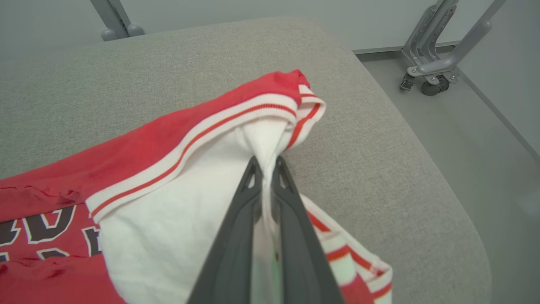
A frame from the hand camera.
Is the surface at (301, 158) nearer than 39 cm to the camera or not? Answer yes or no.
Yes.
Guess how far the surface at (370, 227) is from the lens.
18.0 cm.
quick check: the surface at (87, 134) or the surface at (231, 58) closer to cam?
The surface at (87, 134).
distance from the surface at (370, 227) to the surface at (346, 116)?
12.1 cm.
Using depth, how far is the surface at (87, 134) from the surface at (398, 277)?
31.9 cm.
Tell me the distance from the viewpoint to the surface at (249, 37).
31.2 cm.
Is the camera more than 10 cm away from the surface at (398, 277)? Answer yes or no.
Yes.
